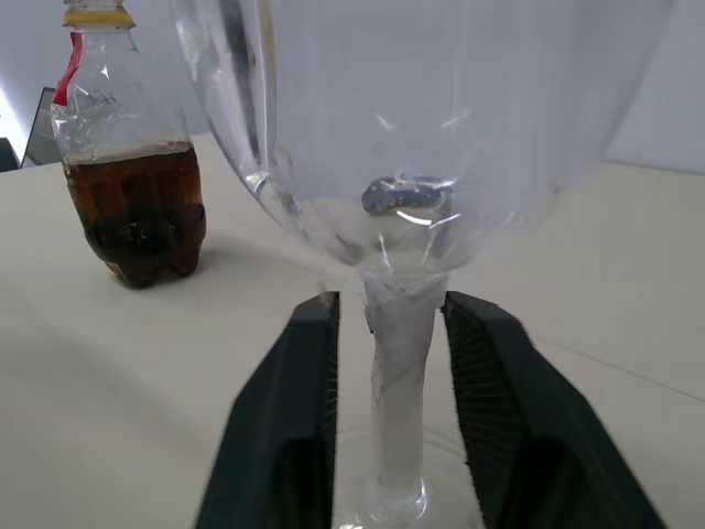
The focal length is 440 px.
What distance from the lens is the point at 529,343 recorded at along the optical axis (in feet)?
0.239

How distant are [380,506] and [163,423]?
0.107m

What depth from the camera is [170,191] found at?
0.906 ft

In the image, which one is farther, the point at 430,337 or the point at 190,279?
the point at 190,279

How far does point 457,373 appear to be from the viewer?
0.088 meters

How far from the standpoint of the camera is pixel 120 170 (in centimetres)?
25.8

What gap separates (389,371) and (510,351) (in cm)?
2.9

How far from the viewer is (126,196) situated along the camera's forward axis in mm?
263

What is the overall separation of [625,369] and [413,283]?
178mm

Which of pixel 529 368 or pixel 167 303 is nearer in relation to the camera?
pixel 529 368

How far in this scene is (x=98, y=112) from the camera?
25.2cm

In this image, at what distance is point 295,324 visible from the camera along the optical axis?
81 millimetres

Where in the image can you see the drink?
(138,204)

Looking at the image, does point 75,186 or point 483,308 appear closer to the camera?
point 483,308

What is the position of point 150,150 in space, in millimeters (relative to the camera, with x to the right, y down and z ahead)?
(-123, -72, 265)

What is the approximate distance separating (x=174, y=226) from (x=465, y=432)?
0.823ft

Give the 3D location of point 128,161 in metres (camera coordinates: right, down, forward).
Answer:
(-0.134, -0.064, 0.259)

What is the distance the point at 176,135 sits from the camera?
0.910 ft
